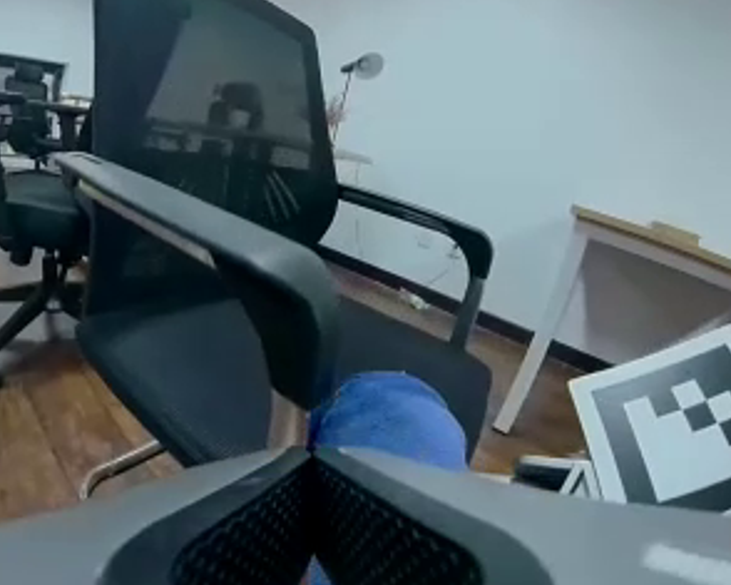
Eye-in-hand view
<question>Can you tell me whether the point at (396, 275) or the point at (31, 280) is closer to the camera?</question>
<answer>The point at (31, 280)</answer>
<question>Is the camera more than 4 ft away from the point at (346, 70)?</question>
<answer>Yes</answer>
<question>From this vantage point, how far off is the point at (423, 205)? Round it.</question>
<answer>7 ft</answer>
